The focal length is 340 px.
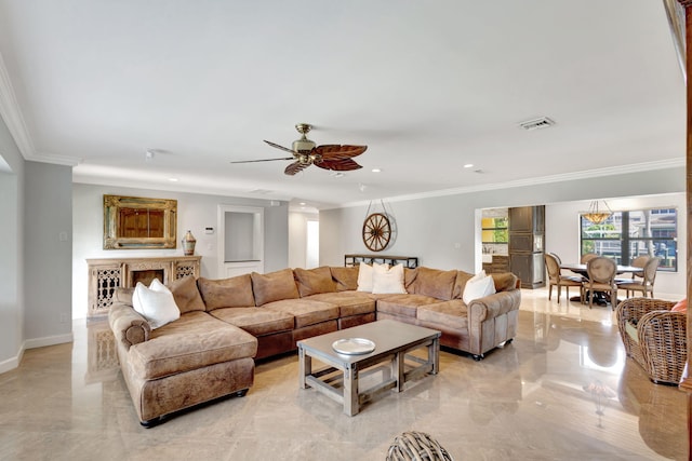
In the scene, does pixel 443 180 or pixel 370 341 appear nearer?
pixel 370 341

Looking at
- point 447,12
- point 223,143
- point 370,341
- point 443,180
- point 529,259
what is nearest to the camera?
point 447,12

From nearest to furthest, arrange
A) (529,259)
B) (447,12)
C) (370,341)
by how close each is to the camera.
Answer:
(447,12), (370,341), (529,259)

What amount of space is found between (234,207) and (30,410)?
5.08 m

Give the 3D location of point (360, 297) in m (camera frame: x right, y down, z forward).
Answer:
(0.21, 0.95, 4.80)

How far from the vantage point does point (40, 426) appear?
2.34 meters

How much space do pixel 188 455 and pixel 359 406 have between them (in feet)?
3.87

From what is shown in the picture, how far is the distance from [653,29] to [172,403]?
3626mm

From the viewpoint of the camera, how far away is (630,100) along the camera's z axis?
2.49 meters

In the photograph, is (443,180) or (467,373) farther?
(443,180)

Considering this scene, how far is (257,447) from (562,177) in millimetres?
5459

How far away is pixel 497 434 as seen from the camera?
226 centimetres

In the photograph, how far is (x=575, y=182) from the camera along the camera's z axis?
516 cm

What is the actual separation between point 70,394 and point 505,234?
30.0ft

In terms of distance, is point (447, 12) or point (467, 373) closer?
point (447, 12)

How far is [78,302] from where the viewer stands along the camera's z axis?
5.60m

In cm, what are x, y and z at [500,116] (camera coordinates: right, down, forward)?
(127, -95, 280)

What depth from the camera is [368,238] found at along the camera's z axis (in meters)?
8.75

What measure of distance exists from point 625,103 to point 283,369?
3.69 meters

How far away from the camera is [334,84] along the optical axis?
7.29ft

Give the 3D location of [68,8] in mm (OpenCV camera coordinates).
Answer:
(-1215, -976, 1480)

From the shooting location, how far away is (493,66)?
78.8 inches

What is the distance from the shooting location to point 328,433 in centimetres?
228
